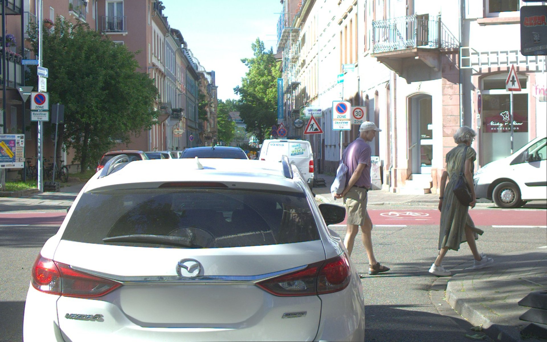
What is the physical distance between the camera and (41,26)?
46.8m

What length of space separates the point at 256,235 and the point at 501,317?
3850 mm

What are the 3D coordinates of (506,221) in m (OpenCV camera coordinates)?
(4.47, 1.03, 18.63)

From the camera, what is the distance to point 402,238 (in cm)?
1573

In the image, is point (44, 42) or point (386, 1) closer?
point (386, 1)

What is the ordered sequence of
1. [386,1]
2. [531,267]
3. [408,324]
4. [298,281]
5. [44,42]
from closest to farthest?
[298,281]
[408,324]
[531,267]
[386,1]
[44,42]

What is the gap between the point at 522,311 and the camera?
8507 mm

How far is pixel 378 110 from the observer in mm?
36847

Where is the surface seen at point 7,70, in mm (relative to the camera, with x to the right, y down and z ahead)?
(-9039, -3295, 33403)

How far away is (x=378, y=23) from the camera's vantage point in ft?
120

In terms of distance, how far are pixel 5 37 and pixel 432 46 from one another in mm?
19706

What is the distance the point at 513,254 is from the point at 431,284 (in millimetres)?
3147

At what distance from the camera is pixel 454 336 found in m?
8.03

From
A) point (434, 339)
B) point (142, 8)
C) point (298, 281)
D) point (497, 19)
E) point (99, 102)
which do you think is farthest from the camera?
point (142, 8)

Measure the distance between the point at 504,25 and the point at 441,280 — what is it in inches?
720

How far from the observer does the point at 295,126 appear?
243ft

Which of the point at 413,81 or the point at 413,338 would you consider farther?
the point at 413,81

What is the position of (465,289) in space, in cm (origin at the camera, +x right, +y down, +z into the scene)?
(199, 125, 1001)

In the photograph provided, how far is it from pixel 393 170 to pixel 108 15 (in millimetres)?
39612

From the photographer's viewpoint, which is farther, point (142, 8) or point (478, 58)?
point (142, 8)

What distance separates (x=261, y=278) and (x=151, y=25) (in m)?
64.8

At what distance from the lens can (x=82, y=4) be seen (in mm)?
58559

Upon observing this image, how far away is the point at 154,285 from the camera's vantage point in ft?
14.8
